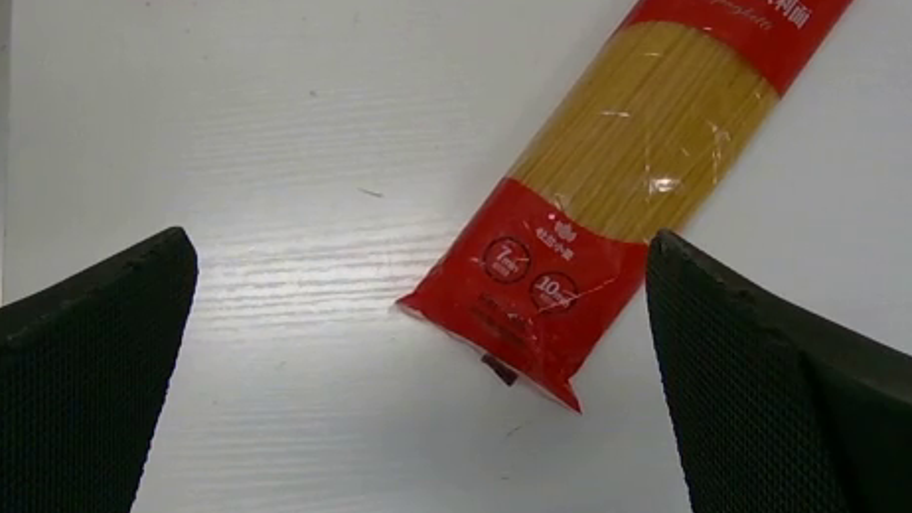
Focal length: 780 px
To be in line with the red-ended pack seen at 676,93, the fingertips should slide 11.0 cm to the right.
Only counting the approach direction, the red-ended pack seen at 676,93 is forward of the fingertip plane by 16.8 cm.
